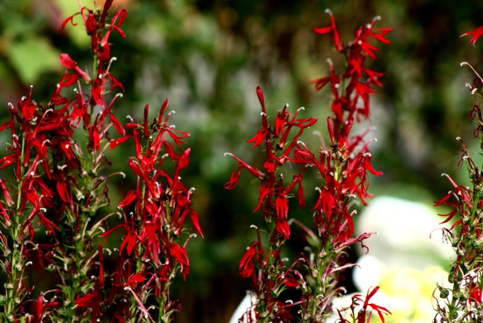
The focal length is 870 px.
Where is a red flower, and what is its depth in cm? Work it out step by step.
Location: (73, 66)
Endpoints: (60, 55), (90, 80)
Size in the image = √((90 − 60)² + (80 − 55)²) = 39 px
True size ≈ 3.2 cm
Depth = focal length × true size ÷ size in the image = 870 × 3.2 ÷ 39 = 71.4 cm
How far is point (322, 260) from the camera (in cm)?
69.3
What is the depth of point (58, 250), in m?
0.718
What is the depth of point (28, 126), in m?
0.697
